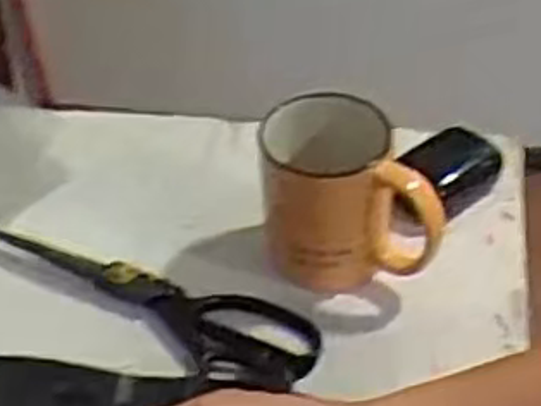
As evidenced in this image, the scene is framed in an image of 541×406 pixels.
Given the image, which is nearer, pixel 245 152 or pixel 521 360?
pixel 521 360

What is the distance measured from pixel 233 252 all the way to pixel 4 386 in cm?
16.9

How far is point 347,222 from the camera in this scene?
0.603m

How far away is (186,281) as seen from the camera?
25.08 inches

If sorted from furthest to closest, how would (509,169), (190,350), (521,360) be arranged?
(509,169) → (190,350) → (521,360)

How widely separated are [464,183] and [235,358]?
0.197m

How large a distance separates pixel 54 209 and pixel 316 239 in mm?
201

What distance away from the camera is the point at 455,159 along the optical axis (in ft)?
2.282

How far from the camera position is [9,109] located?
747 mm

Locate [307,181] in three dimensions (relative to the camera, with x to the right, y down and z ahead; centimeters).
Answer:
(2.0, -1.2, 58.2)

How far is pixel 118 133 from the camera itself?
0.741 metres

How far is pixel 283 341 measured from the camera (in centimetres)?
60.7

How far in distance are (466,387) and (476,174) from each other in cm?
24.9

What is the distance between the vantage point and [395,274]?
621 mm

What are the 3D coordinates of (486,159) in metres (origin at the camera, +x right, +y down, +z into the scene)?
(0.141, -0.029, 0.690)

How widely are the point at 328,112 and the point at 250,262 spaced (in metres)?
0.106

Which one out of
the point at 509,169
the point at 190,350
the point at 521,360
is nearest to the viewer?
the point at 521,360

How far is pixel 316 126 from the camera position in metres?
0.641

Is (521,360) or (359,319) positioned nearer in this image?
(521,360)

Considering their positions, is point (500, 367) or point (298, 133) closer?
point (500, 367)

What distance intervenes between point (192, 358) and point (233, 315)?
0.038m

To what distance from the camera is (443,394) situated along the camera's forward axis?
0.464m

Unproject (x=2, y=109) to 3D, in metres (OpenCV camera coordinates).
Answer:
(-0.194, -0.068, 0.749)
